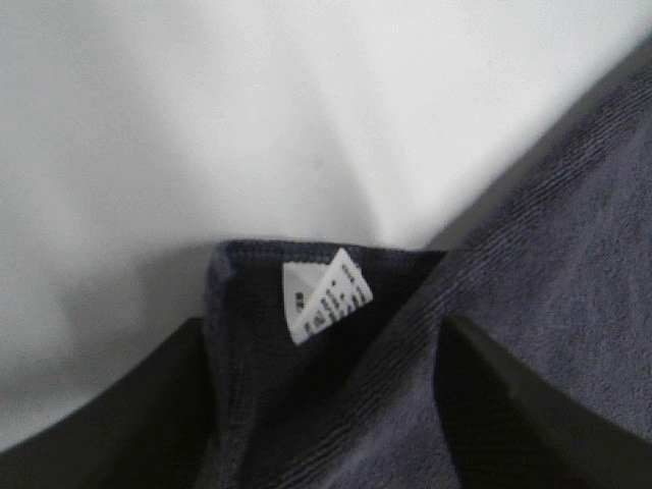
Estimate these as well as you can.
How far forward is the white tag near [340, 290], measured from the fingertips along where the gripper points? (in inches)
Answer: Approx. 0.6 in.
